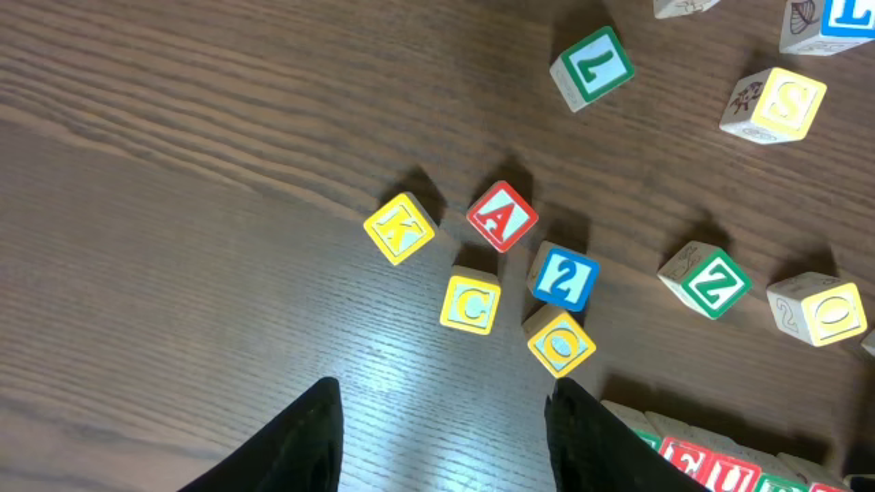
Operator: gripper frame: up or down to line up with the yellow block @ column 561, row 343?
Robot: In the gripper's own frame, pointing straight at the yellow block @ column 561, row 343 requires the gripper to move down.
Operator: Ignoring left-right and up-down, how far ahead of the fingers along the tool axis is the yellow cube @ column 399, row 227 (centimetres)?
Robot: Counting only the direction the gripper points, the yellow cube @ column 399, row 227 is ahead of the jaw tips by 16 centimetres.
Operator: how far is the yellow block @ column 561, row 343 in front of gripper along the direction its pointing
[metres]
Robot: Moving straight along its axis, the tool tip reaches the level of the yellow block @ column 561, row 343 after 0.13 metres.
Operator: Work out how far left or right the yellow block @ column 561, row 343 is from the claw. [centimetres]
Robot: The lateral offset of the yellow block @ column 561, row 343 from the gripper fingertips is 7 centimetres to the right.
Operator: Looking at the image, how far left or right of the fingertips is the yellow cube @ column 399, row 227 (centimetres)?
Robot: Measured left/right from the fingertips, the yellow cube @ column 399, row 227 sits 2 centimetres to the left.
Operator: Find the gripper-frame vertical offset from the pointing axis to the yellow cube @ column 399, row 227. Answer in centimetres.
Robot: In the gripper frame, the vertical correction needed to align with the yellow cube @ column 399, row 227 is 3 centimetres down.
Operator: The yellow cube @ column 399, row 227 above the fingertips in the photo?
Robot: Yes.
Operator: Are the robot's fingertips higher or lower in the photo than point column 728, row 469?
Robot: The robot's fingertips are higher in the photo.
